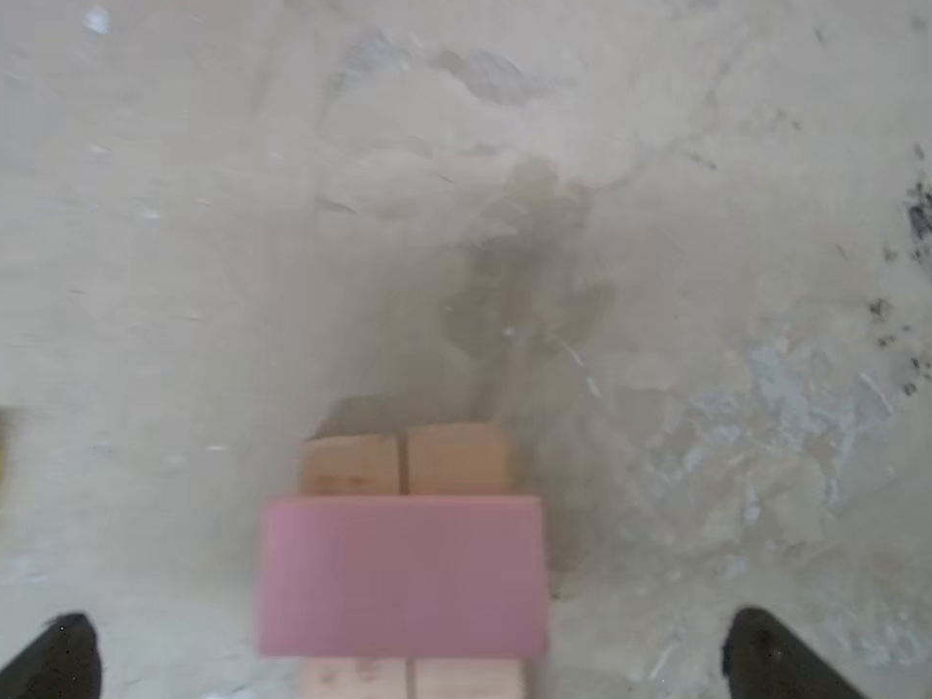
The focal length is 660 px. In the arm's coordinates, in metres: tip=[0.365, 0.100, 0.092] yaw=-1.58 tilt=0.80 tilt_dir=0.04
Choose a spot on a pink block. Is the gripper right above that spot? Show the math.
Pink block: pixel (384, 576)
Where the gripper would land: (410, 614)
Error right in the picture ~ -0.005 m
Error up in the picture ~ 0.007 m
Picture right, in the arm's axes = (cos(yaw), sin(yaw)) = (cos(-1.58), sin(-1.58)) = (-0.009, -1.000)
Picture up, in the arm's axes = (-sin(yaw), cos(yaw)) = (1.000, -0.009)
Move = error right * picture right + error up * picture up = -0.005 * (-0.009, -1.000) + 0.007 * (1.000, -0.009) = (0.007, 0.005) m
Goal = tip + move = (0.365, 0.100) + (0.007, 0.005) = (0.372, 0.105) m
Distance to move = sqrt(0.007**2 + 0.005**2) = 0.009 m
Lined up (within 0.02 m)? 0.009 < 0.02, so yes
